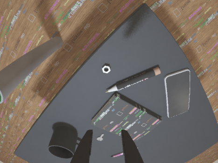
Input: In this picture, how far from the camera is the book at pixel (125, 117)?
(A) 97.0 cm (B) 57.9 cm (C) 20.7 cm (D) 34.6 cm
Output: (D)
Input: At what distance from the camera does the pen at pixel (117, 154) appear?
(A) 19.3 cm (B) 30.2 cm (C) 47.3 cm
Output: (C)
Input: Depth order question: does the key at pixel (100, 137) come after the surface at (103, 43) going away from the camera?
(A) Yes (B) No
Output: (A)
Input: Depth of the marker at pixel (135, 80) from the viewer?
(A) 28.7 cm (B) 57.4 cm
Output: (A)
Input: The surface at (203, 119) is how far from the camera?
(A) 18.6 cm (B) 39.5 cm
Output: (B)
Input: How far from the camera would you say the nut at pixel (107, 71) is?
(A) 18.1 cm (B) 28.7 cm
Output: (B)
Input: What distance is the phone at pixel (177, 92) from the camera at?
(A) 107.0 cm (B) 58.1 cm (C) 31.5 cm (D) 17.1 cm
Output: (C)
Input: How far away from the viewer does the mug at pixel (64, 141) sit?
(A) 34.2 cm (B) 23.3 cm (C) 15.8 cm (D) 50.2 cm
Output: (A)
